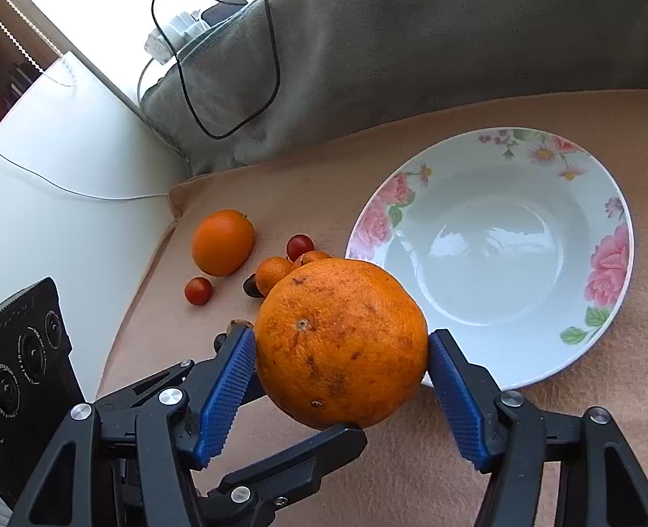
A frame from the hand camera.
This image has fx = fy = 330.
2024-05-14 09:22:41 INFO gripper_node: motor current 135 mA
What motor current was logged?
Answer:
The logged motor current was 135 mA.
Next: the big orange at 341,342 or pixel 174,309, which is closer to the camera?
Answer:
The big orange at 341,342 is the nearer one.
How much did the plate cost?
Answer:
Can't tell from a photo
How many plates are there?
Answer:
Just one
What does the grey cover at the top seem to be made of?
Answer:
Soft fabric
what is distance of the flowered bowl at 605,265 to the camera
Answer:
0.119 metres from the camera.
